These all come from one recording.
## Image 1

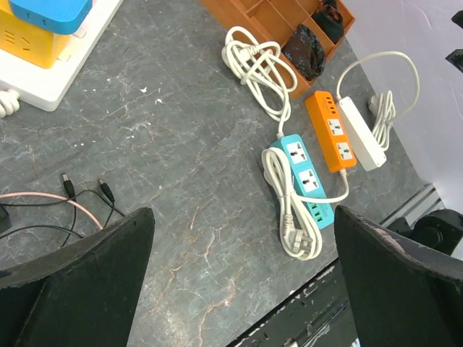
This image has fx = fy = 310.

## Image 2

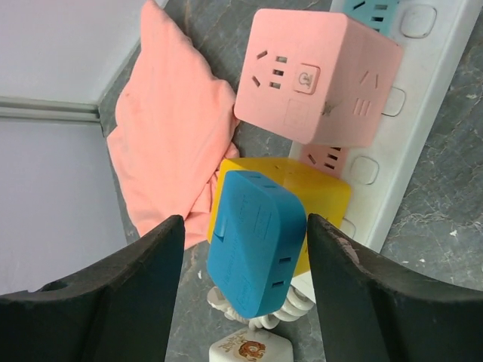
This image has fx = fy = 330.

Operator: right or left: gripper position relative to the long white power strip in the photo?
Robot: Left.
